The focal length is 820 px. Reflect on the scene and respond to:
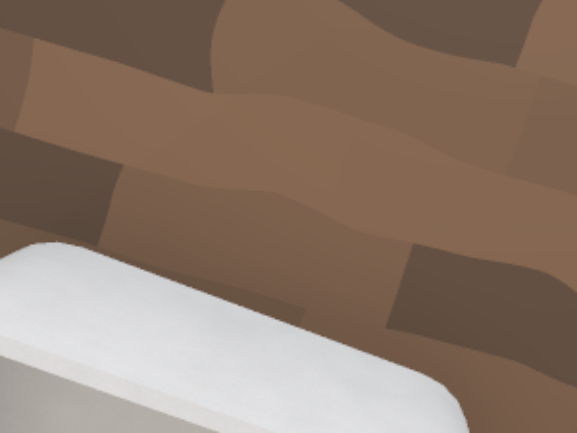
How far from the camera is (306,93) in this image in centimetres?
26.9

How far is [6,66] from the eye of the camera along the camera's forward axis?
0.909 feet

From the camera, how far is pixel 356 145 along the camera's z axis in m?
0.270

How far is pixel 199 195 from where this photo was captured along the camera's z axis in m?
0.278

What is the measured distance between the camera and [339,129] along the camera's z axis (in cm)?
26.9

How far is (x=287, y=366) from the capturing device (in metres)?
0.245

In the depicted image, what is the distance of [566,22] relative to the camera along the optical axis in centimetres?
25.6

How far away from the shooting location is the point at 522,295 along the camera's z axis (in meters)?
0.273
